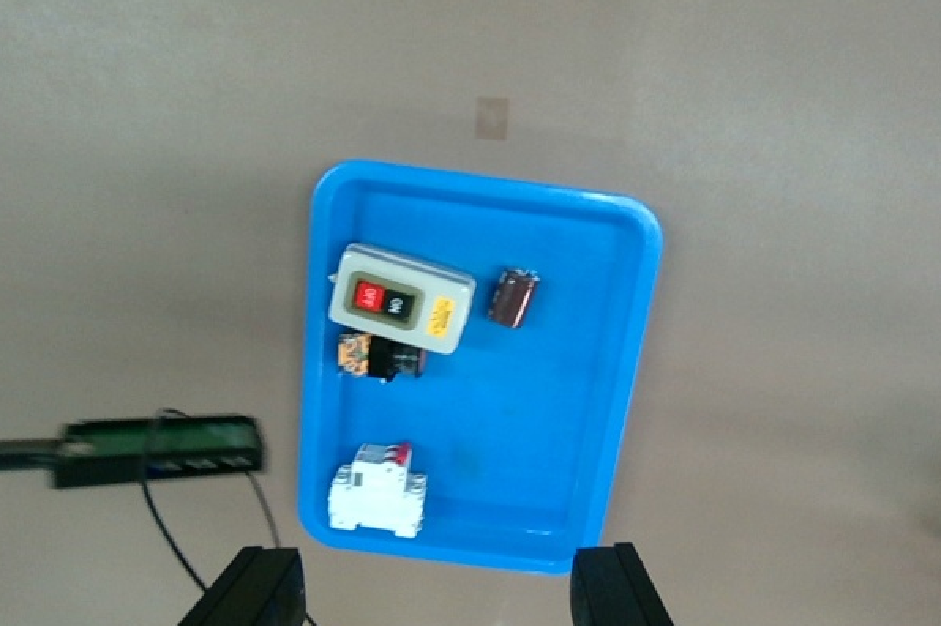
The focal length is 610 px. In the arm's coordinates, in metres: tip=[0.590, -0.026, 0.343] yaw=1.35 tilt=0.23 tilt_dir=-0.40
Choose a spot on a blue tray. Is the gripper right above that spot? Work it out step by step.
Blue tray: pixel (512, 420)
Going straight down, the gripper lands at: (481, 290)
Offset right in the image ≈ 0.025 m
Offset up in the image ≈ -0.115 m
Image right, in the arm's axes = (cos(yaw), sin(yaw)) = (cos(1.35), sin(1.35)) = (0.219, 0.976)
Image up, in the arm's axes = (-sin(yaw), cos(yaw)) = (-0.976, 0.219)
Move = offset right · image right + offset up · image up = 0.025 · (0.219, 0.976) + (-0.115) · (-0.976, 0.219) = (0.118, -0.001) m
Goal = tip + move = (0.590, -0.026) + (0.118, -0.001) = (0.708, -0.027) m
Length of the move = √(0.118² + (-0.001)²) = 0.118 m
Lined up (within 0.02 m)? 0.118 ≥ 0.02, so no
